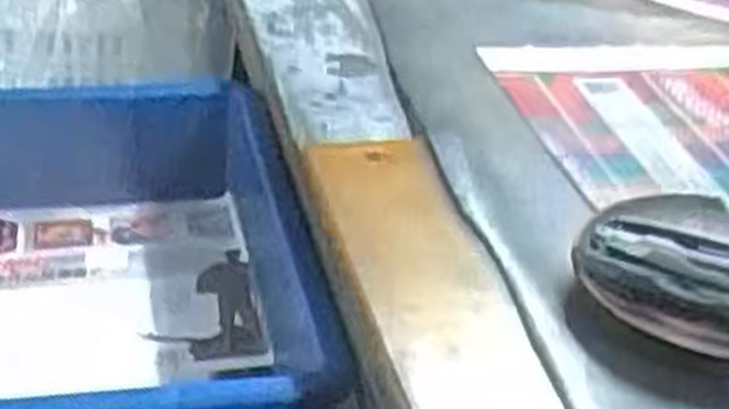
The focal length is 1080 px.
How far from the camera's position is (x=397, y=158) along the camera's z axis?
1.588ft

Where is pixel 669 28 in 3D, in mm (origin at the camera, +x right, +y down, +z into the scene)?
(195, -114, 678)

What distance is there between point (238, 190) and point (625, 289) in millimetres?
287

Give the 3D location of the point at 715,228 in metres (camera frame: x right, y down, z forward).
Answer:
(0.141, 0.009, 0.421)

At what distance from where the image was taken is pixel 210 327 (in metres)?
0.56

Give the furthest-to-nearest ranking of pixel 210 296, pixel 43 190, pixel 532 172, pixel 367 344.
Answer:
pixel 43 190, pixel 210 296, pixel 532 172, pixel 367 344

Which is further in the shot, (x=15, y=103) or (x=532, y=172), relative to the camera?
(x=15, y=103)

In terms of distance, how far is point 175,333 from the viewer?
0.56 meters

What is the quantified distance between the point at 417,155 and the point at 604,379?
162 mm

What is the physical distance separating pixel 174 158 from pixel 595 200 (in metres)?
0.27

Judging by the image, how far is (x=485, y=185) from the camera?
490 millimetres

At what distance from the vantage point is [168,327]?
0.57 metres

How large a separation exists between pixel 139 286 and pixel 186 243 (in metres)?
0.05

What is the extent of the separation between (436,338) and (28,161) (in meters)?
0.36

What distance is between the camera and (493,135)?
0.53m

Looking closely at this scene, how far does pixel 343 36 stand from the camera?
62.2 cm

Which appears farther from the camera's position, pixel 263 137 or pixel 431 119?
pixel 263 137

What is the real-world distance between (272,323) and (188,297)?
0.05 metres

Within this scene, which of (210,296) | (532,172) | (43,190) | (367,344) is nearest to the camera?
(367,344)

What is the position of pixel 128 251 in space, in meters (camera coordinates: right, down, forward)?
(-0.127, 0.026, 0.614)

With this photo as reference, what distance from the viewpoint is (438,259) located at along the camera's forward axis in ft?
1.38

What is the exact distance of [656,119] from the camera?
0.56 m

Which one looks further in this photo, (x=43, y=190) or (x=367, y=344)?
(x=43, y=190)
